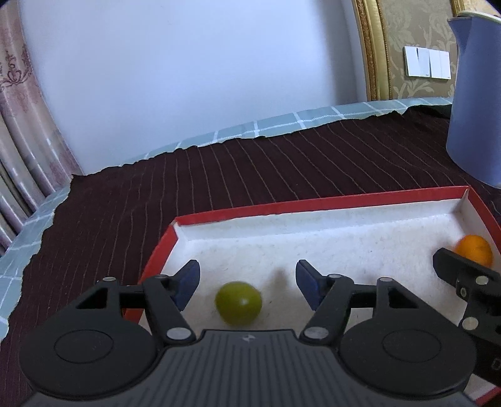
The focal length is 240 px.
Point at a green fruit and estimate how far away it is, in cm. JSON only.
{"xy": [239, 303], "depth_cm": 15.2}
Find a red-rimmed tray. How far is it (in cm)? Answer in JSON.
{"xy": [316, 205], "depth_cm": 20.4}
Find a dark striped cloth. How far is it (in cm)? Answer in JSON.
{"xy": [219, 175], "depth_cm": 34.7}
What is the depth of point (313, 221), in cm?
21.2
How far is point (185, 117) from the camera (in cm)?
74.3
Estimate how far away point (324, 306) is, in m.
0.07
